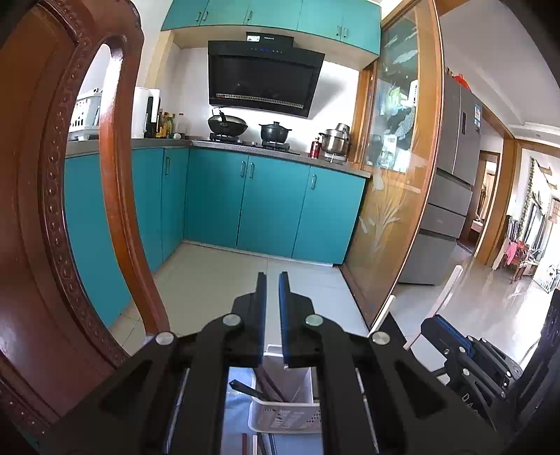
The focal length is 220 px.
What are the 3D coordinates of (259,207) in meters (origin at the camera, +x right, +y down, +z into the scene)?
(-0.078, -0.131, 1.483)

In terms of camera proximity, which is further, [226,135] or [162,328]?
[226,135]

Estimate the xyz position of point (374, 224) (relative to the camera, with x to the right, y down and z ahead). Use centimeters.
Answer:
(66.3, -1.4, 127.0)

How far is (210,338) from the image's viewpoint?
0.067 metres

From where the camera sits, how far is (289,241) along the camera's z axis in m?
1.573

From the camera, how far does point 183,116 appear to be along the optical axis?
5.521 feet

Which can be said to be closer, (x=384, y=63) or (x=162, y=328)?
(x=162, y=328)

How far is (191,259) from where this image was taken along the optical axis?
139.9cm

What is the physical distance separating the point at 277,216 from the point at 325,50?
1.489 meters

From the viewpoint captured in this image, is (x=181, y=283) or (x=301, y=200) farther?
(x=301, y=200)

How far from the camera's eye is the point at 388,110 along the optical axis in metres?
1.173

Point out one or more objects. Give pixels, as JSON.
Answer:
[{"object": "white slotted utensil basket", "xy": [285, 416]}, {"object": "glass sliding door", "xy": [391, 196]}]

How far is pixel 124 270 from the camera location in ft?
0.769

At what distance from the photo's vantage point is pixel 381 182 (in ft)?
4.097

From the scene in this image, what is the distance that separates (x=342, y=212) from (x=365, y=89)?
120.3 cm

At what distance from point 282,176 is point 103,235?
3.653 ft

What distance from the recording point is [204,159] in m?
1.365

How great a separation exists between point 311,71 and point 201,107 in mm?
1007
